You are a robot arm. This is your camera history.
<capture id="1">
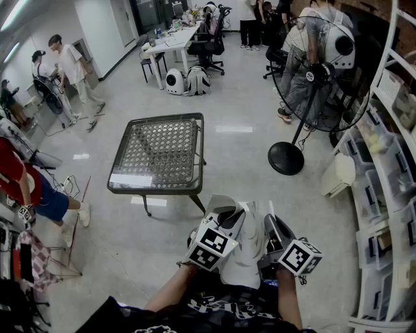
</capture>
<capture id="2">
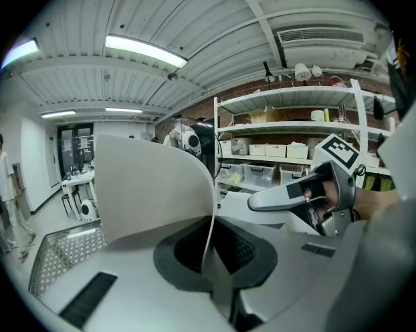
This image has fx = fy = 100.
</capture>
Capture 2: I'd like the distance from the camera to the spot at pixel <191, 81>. Roughly 224cm.
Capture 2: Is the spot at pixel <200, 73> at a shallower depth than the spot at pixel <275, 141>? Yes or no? no
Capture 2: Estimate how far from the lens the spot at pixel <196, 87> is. Maybe 243cm.
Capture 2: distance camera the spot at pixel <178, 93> It's 281cm away.
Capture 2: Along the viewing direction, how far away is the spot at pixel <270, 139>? Somewhere near 162cm.
